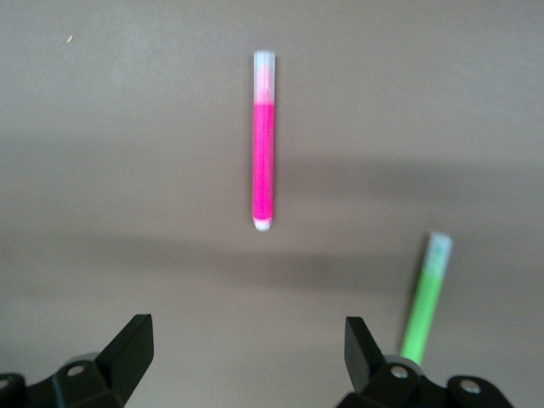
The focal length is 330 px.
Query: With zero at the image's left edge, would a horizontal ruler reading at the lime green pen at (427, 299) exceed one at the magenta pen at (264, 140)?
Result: Yes.
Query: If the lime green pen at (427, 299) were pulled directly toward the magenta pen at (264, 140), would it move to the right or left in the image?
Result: Left.
